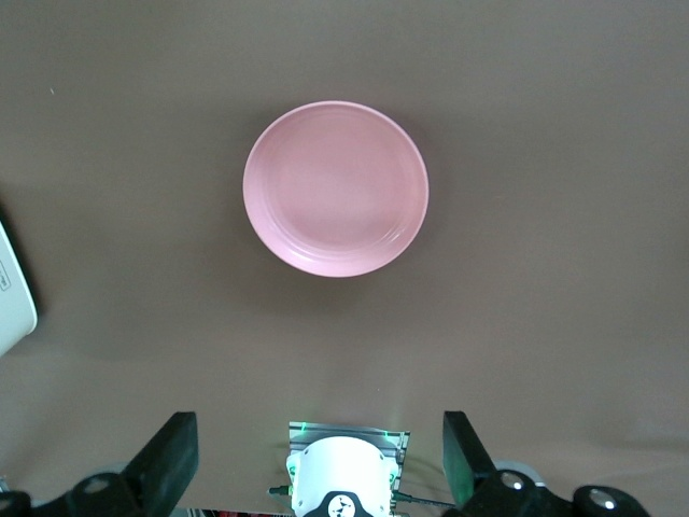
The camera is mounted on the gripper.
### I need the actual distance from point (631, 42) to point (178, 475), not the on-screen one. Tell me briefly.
Just about 496 millimeters.

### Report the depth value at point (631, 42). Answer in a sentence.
The depth is 391 millimeters.

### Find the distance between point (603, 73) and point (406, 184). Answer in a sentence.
It comes to 217 millimeters.

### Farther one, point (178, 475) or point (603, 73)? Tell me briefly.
Point (603, 73), by depth.

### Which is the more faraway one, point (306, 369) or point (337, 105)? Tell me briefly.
point (306, 369)

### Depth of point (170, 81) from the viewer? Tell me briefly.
Close to 419 millimeters.

